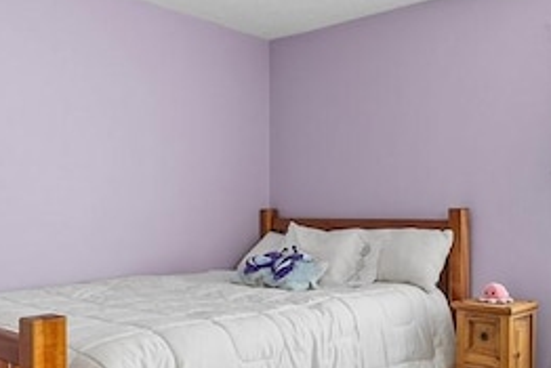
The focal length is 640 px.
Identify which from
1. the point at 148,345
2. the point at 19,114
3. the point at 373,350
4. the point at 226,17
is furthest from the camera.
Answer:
the point at 226,17

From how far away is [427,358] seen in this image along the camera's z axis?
3001 millimetres

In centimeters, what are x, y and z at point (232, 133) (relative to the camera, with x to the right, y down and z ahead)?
(-25, -32, 433)

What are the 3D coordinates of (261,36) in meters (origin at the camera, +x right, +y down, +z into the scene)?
(-0.06, -0.98, 4.50)

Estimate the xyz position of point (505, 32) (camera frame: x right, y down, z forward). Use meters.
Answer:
(1.19, -0.78, 3.21)

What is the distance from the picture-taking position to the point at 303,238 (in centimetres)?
381

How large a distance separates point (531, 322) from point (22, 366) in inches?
86.4

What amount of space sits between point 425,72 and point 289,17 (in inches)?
38.1

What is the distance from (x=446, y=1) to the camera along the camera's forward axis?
11.5 feet

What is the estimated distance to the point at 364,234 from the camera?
3.57 m

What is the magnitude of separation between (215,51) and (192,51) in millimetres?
180

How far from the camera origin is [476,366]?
2807 mm

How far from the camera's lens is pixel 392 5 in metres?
3.74

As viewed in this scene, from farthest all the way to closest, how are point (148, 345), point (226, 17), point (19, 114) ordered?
point (226, 17)
point (19, 114)
point (148, 345)

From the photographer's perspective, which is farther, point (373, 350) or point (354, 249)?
point (354, 249)

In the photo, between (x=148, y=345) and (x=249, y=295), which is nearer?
(x=148, y=345)

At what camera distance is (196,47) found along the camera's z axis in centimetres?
418

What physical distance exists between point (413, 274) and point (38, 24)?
2243 mm

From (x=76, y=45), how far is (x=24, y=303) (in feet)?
4.81

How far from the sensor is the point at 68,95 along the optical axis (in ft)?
11.8

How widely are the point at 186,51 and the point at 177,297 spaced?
69.7 inches

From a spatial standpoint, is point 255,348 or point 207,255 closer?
point 255,348

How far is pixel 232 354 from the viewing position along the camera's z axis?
2.17 meters
